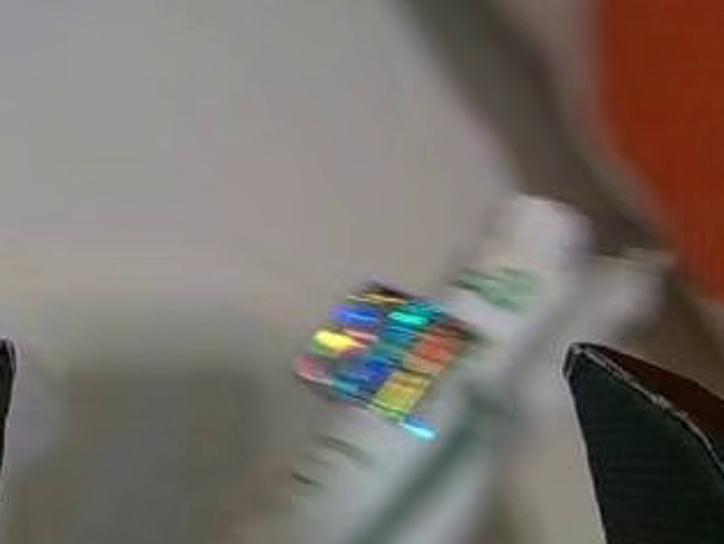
[request] Find the real distance, not the image one, between the spot at (653, 496) and the spot at (611, 364).
[reply] 1.6 cm
[request] Tell me the distance from the viewpoint to the spot at (720, 429).
[reply] 9.1 cm
[request] What is the distance between the camera and the spot at (415, 332)?
[reply] 16.6 cm
[request] For this image, determine the depth of the spot at (711, 403).
[reply] 9.5 cm
[request] what's the real distance the spot at (699, 403) to the spot at (720, 429)
[reply] 0.4 cm
[request] Tell me the distance from the camera to the spot at (699, 403).
[reply] 9.5 cm
[request] Please report the distance between the lens and the spot at (653, 496).
[reply] 9.7 cm
[request] If I drew a straight line from the spot at (711, 403) to the spot at (415, 332), how long would it be?
[reply] 7.6 cm
